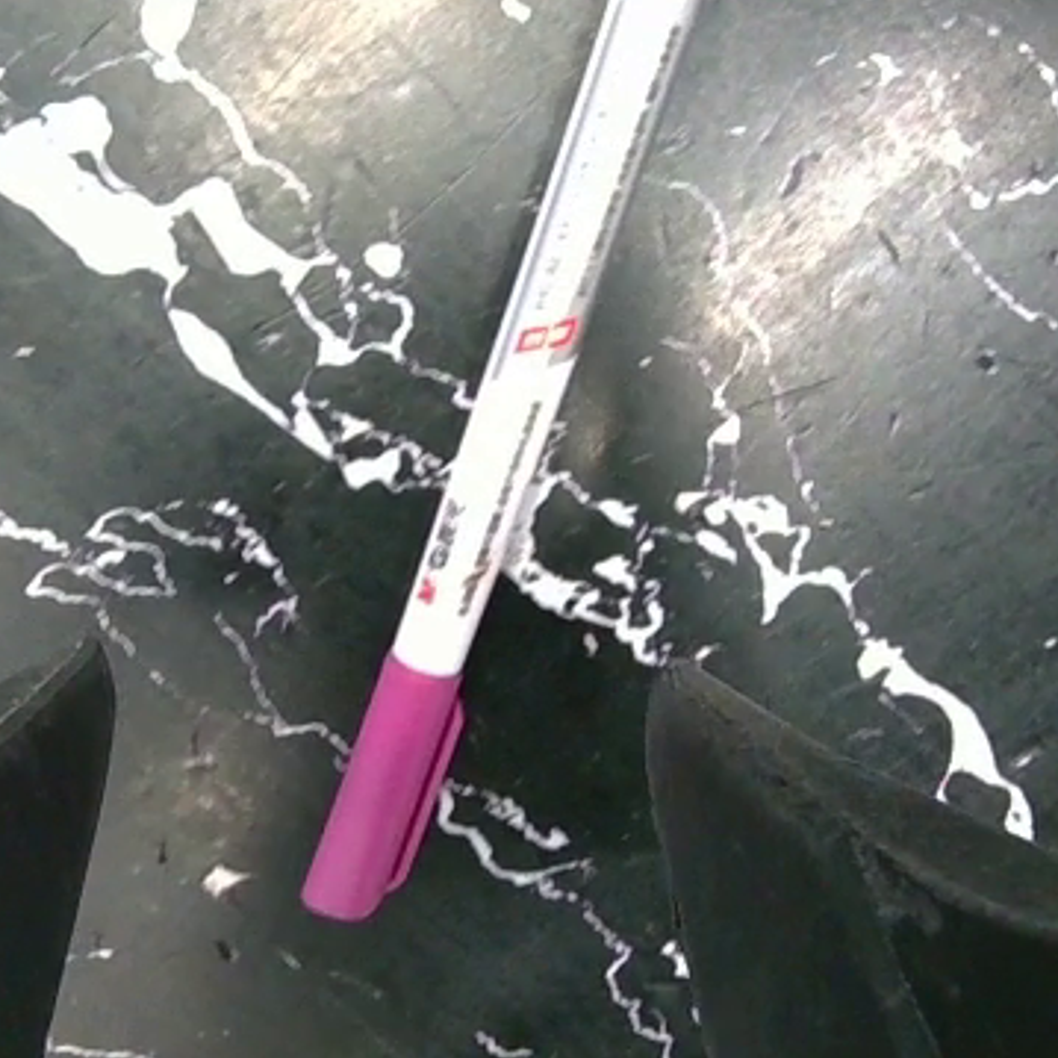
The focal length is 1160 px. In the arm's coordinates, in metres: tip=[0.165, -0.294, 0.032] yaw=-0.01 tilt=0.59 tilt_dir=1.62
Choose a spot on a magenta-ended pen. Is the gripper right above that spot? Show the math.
Magenta-ended pen: pixel (411, 732)
Where the gripper would land: (376, 647)
Error right in the picture ~ 0.005 m
Error up in the picture ~ -0.011 m
Picture right, in the arm's axes = (cos(yaw), sin(yaw)) = (cos(-0.01), sin(-0.01)) = (1.000, -0.010)
Picture up, in the arm's axes = (-sin(yaw), cos(yaw)) = (0.010, 1.000)
Move = error right * picture right + error up * picture up = 0.005 * (1.000, -0.010) + (-0.011) * (0.010, 1.000) = (0.005, -0.011) m
New position = tip + move = (0.165, -0.294) + (0.005, -0.011) = (0.170, -0.305) m
Distance to move = sqrt(0.005**2 + (-0.011)**2) = 0.012 m
Lined up (within 0.02 m)? 0.012 < 0.02, so yes
